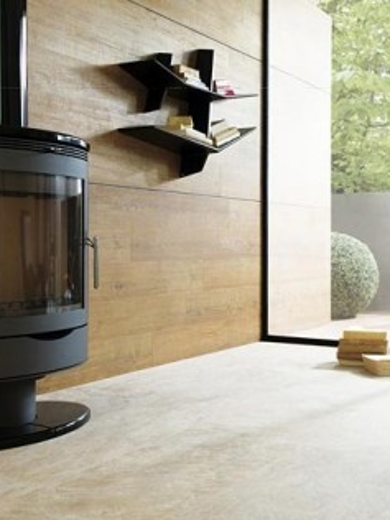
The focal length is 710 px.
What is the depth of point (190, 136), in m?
3.697
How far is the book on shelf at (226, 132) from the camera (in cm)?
410.5
